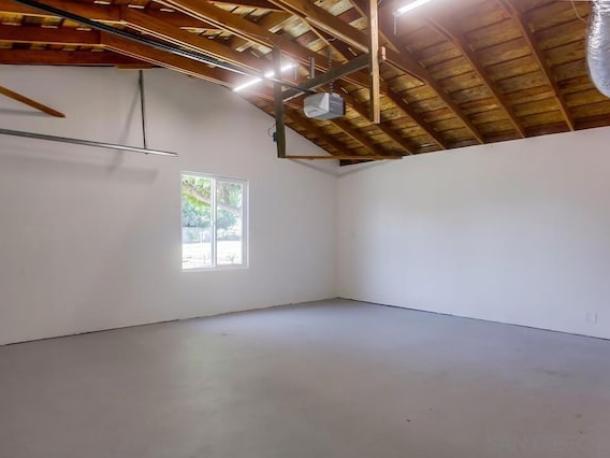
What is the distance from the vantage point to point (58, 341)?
498 cm

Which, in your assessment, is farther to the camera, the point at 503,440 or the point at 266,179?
the point at 266,179

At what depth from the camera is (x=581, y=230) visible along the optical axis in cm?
543

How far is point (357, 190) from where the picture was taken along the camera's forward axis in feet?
27.2

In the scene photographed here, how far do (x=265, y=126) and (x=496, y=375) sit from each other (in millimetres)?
5641

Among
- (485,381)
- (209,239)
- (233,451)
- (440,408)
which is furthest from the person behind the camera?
(209,239)

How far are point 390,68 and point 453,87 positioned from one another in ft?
3.16

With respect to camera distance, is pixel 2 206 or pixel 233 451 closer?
pixel 233 451

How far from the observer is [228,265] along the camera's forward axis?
7.03 meters

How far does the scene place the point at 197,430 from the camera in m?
2.71

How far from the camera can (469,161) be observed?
6609mm

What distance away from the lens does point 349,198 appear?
8.44 meters

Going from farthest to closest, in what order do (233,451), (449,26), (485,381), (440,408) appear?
(449,26), (485,381), (440,408), (233,451)

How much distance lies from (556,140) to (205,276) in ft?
19.0

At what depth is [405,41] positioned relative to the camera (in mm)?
4813

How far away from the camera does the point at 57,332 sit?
5179 millimetres

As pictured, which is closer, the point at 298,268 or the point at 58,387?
the point at 58,387

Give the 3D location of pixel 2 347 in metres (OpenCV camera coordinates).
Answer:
(-3.62, 1.42, 4.72)

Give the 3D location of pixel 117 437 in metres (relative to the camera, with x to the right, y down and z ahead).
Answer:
(-1.25, 1.39, 2.63)

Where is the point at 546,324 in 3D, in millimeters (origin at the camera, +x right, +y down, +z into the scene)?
(3525, 1389, 5719)

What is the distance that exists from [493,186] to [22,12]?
6.36 meters

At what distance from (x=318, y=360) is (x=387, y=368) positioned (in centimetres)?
73

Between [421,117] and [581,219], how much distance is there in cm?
275
